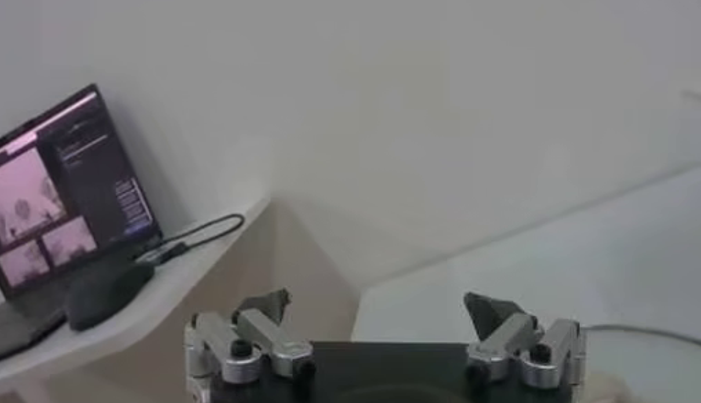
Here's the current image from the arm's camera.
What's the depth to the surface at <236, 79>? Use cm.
66.9cm from the camera.
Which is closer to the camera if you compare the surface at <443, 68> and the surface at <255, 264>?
The closer one is the surface at <443, 68>.
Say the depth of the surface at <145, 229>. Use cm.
71.1cm.
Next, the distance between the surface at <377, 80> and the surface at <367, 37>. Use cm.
Best guess: 5.9cm.
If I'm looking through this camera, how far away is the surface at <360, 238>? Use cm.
The camera is 71.0cm from the surface at <360, 238>.
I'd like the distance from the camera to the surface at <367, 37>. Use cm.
The camera is 61.2cm from the surface at <367, 37>.
